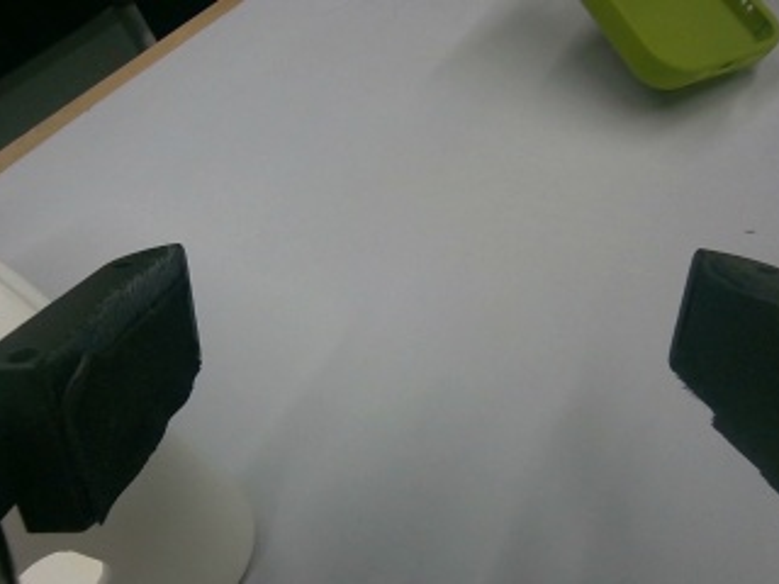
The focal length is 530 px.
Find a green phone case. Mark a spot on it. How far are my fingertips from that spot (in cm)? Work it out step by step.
Where the fingertips would meet: at (443, 302), depth ≈ 11.2 cm
Green phone case: at (685, 42), depth ≈ 23.6 cm
Forward = object depth - fingertip depth = 23.6 - 11.2 = 12.4 cm
Right of the fingertips ≈ 12.0 cm
Down from the fingertips ≈ -11.5 cm
Total distance = √(forward² + right² + down²) = √(12.4² + 12.0² + (-11.5)²) = 20.7 cm
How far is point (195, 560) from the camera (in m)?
0.14
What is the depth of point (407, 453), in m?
0.17
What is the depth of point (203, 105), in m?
0.37
